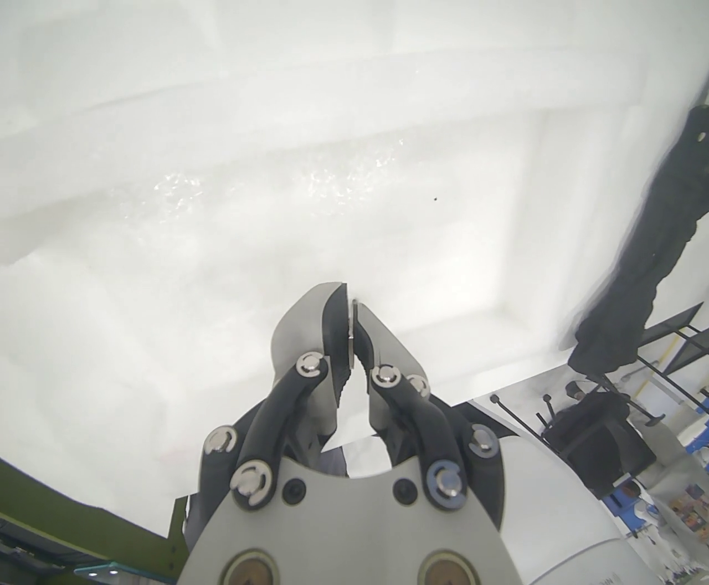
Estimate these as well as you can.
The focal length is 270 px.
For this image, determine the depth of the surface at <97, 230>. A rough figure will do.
12 centimeters

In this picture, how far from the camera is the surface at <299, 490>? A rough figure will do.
6 centimeters

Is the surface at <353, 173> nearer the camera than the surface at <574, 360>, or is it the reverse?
The surface at <353, 173>

